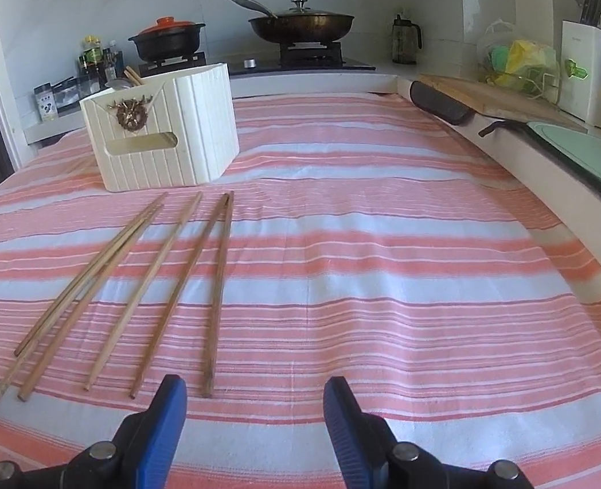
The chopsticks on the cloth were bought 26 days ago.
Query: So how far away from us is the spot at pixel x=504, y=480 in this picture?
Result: 5.9 cm
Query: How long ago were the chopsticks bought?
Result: 26 days ago
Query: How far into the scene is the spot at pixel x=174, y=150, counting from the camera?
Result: 35.2 cm
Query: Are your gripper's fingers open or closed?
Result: Open, holding nothing
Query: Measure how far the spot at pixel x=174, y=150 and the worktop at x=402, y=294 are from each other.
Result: 27.4 cm
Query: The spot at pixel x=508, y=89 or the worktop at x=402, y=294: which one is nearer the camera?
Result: the worktop at x=402, y=294
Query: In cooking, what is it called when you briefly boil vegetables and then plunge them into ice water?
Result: Blanching
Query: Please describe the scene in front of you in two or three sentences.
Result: A kitchen surface is covered with a pink and white cloth, with several chopsticks and a cream box on it. Behind it, a dark pot and a wok sit on a stove, with bottles and jars to the left. Your two gripper fingers are visible at the bottom of the view.
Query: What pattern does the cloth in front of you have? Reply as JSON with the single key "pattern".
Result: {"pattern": "stripes"}
